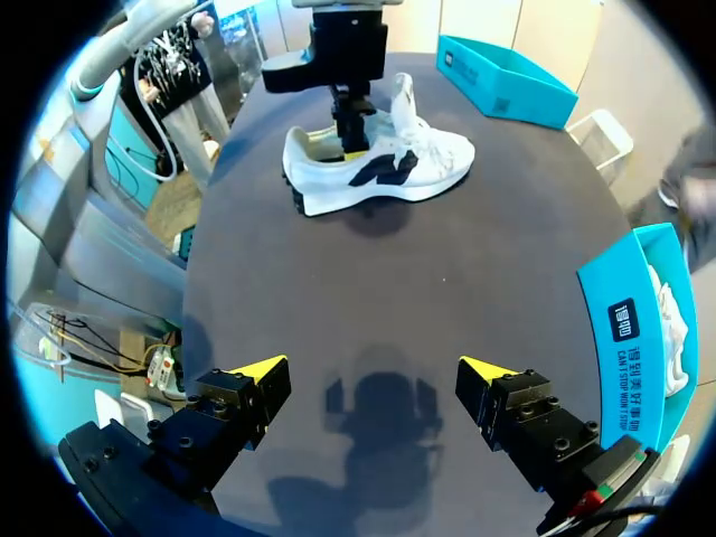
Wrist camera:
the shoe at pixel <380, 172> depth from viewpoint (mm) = 285
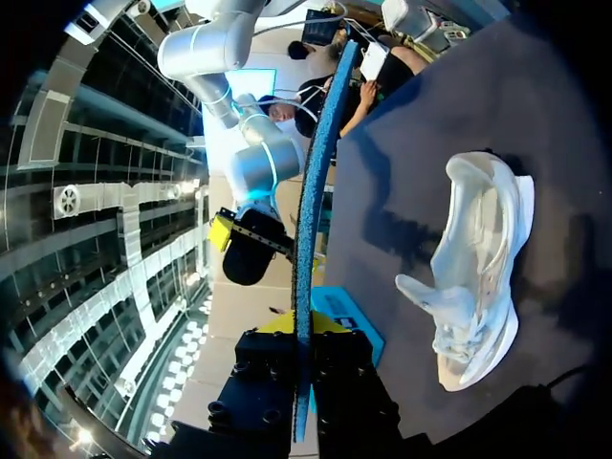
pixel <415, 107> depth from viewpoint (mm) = 340
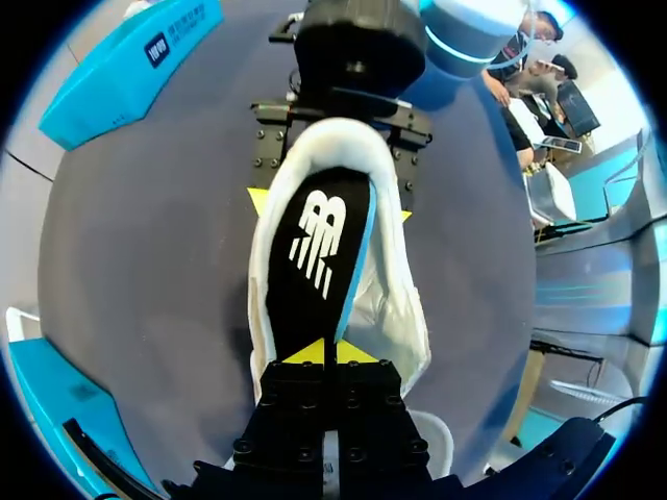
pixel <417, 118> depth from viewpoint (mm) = 123
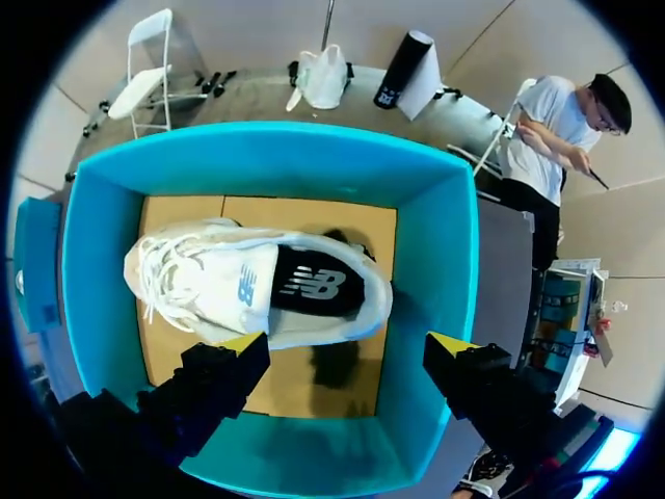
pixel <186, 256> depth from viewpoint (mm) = 136
